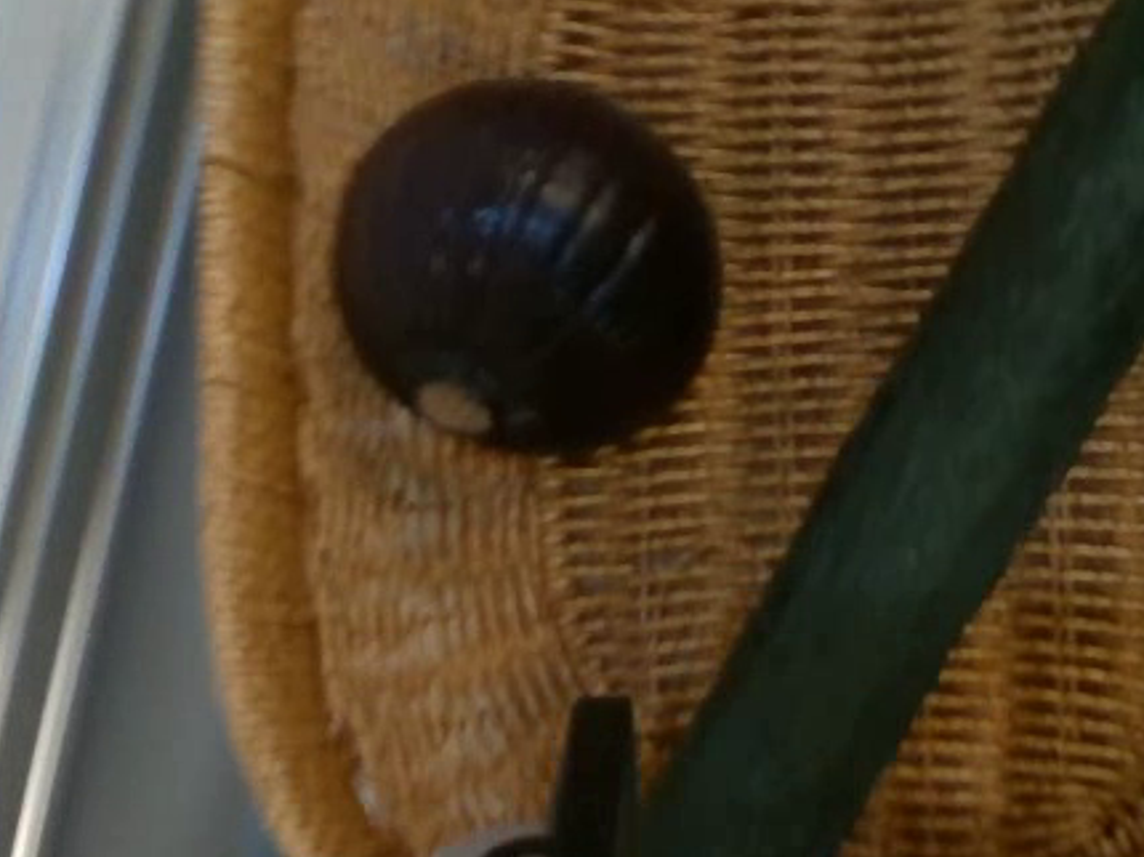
<question>I'm about to grab the onion at pixel (528, 262). How wide is it?
(a) 13.7 cm
(b) 24.2 cm
(c) 7.8 cm</question>
<answer>(c)</answer>
<question>For the log: distance between the onion at pixel (528, 262) and the cucumber at pixel (977, 411)?
(a) 8.9 cm
(b) 4.9 cm</question>
<answer>(a)</answer>
